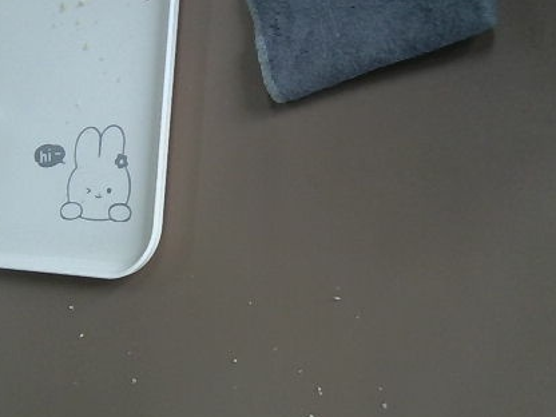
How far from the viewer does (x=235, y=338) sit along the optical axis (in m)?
0.36

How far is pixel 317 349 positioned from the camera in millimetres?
334

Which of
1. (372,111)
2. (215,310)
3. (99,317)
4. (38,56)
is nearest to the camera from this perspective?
(372,111)

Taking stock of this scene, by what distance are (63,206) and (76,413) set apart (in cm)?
13.8

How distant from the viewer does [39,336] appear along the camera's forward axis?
1.380 ft

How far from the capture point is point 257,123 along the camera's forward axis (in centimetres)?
36.2

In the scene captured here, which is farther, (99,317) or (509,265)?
(99,317)

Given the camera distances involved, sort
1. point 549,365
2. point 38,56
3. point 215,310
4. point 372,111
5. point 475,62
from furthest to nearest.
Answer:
1. point 38,56
2. point 215,310
3. point 372,111
4. point 475,62
5. point 549,365

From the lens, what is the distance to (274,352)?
345mm

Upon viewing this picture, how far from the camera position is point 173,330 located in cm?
37.5

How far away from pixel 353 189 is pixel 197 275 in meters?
0.11

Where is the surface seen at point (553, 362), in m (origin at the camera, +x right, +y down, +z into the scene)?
(0.128, 0.071, 0.285)

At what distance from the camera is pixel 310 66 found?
13.28 inches

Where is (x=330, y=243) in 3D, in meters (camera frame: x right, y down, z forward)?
(0.029, 0.019, 0.336)

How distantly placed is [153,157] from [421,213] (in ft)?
0.57

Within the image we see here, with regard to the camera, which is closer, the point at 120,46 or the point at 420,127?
the point at 420,127

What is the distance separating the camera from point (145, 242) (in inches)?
15.26

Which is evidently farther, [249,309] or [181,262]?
[181,262]

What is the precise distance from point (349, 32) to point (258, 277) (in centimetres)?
14.3

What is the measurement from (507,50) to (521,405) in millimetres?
171

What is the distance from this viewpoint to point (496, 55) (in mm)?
308

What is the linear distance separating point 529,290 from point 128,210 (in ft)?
0.79

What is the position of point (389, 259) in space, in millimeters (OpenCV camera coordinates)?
(58, 27, 322)
